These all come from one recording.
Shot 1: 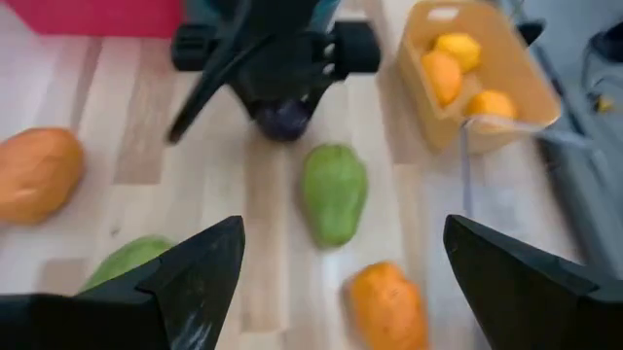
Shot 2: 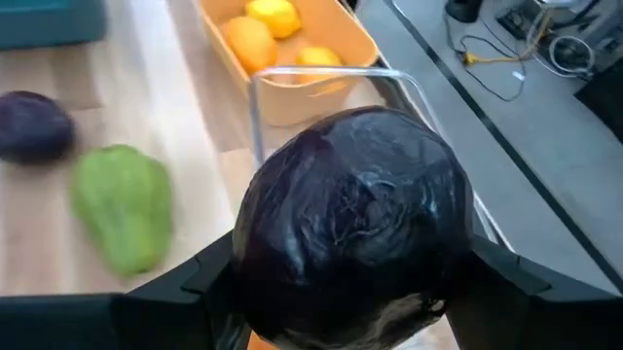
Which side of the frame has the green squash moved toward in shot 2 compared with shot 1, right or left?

left

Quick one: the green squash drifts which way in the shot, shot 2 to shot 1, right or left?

right

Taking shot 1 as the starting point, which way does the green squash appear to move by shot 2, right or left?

left

